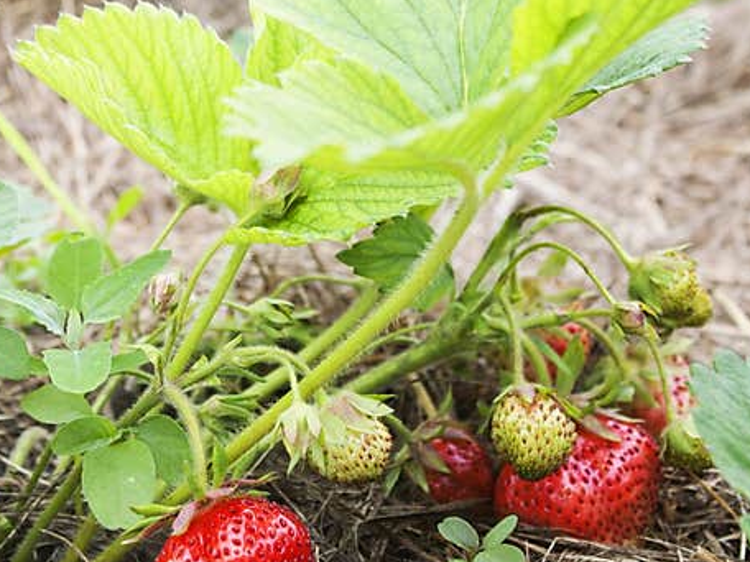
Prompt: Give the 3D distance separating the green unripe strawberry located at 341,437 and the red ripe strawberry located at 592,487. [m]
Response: approx 0.072 m

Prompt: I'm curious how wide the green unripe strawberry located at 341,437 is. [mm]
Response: About 18 mm, judging by the image.

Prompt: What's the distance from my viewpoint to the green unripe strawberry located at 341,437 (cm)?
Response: The depth is 41.1 cm.

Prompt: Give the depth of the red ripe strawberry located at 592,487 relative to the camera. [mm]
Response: 452 mm from the camera.

